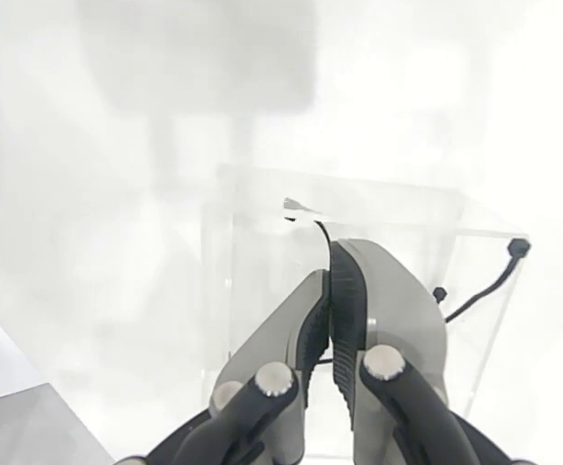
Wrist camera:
Relative to the camera, the spot at pixel [195, 128] sits at a depth of 15.0 cm.
Measured from the camera, the closer of the spot at pixel [518, 309] and the spot at pixel [18, 428] is the spot at pixel [518, 309].
From the camera's viewpoint, the farther of the spot at pixel [97, 412] and the spot at pixel [342, 311] is the spot at pixel [97, 412].
The spot at pixel [190, 175] lies at roughly 15.6 cm from the camera.
The depth at the spot at pixel [550, 258] is 15.9 cm.
The spot at pixel [518, 309] and the spot at pixel [195, 128] are 15.4 cm apart.
The vector from the spot at pixel [97, 412] to the spot at pixel [190, 175] has a length of 13.1 cm.
